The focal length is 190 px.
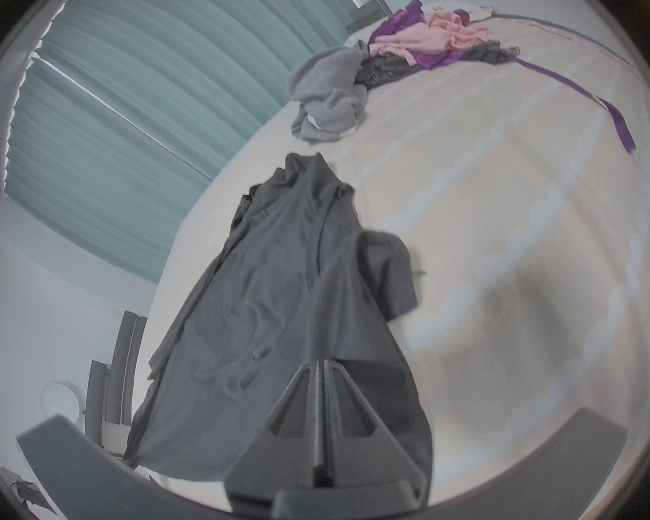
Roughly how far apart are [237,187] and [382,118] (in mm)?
443

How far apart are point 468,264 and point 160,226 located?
2206 mm

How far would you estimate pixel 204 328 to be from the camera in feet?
0.827

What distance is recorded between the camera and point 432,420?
7.5 cm

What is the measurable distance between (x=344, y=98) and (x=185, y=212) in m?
1.813

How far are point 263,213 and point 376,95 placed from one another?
0.310 m

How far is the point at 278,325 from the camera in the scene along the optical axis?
6.52 inches

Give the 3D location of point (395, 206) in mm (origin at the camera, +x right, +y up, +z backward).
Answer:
(61, 46, -156)

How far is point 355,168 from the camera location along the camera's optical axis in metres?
0.212

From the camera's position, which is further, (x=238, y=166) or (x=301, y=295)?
(x=238, y=166)

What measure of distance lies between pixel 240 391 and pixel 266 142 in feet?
2.370

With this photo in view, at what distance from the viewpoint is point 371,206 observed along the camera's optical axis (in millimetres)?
171

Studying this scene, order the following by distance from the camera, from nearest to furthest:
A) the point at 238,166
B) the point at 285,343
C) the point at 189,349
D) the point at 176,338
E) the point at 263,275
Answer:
the point at 285,343 < the point at 263,275 < the point at 189,349 < the point at 176,338 < the point at 238,166

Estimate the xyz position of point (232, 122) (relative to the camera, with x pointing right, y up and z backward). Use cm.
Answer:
(-65.2, 99.1, -108.8)

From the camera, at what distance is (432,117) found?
0.582 feet

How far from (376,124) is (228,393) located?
0.379 m

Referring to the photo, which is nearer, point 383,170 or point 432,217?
point 432,217

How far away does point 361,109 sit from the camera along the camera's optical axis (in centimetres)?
27.5

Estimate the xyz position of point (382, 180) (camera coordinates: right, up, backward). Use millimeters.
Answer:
(58, 79, -179)

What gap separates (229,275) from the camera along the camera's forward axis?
0.268 metres

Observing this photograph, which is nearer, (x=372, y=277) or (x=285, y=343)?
(x=372, y=277)

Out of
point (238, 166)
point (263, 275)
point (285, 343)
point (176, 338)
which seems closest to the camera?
point (285, 343)

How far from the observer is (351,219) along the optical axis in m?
0.171
